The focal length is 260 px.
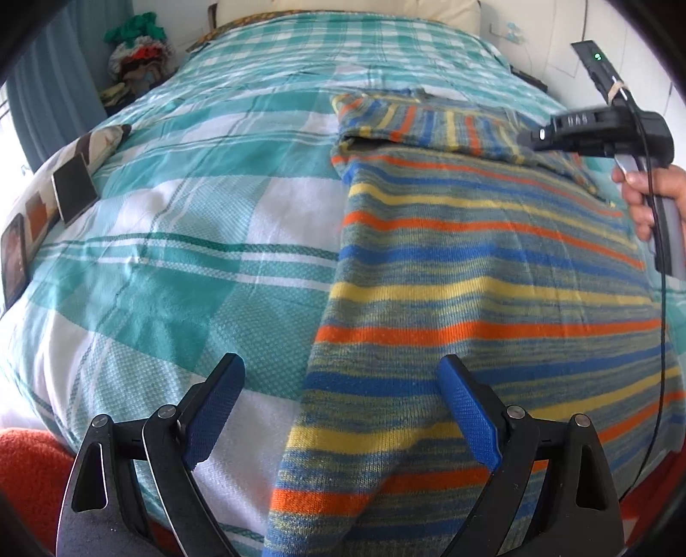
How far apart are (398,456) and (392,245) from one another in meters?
0.118

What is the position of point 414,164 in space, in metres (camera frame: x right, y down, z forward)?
(0.067, -0.107, 0.213)

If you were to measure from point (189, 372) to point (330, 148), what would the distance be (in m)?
0.226

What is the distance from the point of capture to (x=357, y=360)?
11.8 centimetres

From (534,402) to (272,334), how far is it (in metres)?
0.143

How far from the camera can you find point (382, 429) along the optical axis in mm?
95

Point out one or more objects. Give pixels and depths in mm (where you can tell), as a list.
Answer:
- patterned cushion [37,217]
- orange cloth [26,470]
- striped knit garment [471,274]: 144 mm

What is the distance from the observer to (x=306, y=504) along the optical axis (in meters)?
0.073

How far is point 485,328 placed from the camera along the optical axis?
0.122 metres

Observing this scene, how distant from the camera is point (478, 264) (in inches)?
5.81

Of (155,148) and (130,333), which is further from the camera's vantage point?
(155,148)

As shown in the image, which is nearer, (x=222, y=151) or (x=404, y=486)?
(x=404, y=486)

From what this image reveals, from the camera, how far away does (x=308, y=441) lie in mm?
92

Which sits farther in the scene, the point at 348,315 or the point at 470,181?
the point at 470,181

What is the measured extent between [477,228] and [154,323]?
0.730ft

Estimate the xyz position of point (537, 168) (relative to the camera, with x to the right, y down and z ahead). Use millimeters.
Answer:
(233, -137, 224)

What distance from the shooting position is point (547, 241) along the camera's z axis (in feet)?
0.519

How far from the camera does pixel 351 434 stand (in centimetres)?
9.5
